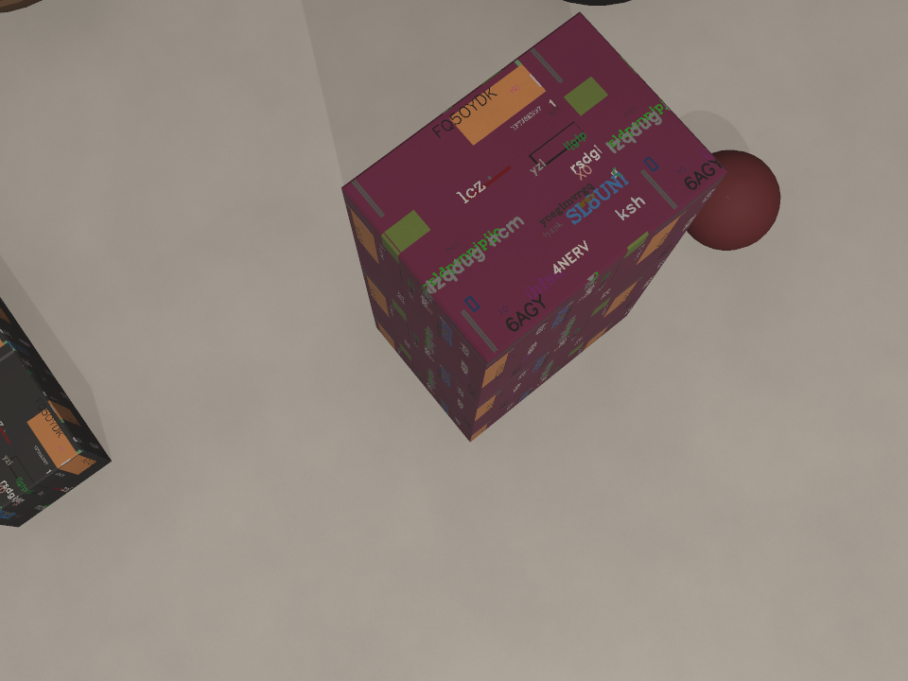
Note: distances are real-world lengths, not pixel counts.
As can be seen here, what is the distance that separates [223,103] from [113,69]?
5.5cm

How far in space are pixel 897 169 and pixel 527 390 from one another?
204 millimetres

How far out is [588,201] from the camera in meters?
0.283

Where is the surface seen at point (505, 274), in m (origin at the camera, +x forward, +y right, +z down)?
(0.278, 0.014, -0.018)

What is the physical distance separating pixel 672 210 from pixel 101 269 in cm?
27.1

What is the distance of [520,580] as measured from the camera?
1.366 ft

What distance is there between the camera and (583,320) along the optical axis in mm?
343

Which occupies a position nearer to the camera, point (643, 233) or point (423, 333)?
point (643, 233)

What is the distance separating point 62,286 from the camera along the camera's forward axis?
44.3 cm

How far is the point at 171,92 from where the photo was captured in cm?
46.5

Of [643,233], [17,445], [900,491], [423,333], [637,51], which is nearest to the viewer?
[643,233]

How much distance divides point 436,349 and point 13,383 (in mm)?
179

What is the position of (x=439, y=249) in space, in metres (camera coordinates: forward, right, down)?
(0.279, -0.004, -0.025)

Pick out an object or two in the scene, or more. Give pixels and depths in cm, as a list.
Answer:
- box (525, 221): 28.1 cm

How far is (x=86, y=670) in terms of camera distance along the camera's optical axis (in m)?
0.406

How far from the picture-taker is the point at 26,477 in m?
0.388

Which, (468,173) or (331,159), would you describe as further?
(331,159)

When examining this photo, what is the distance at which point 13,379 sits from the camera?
397mm
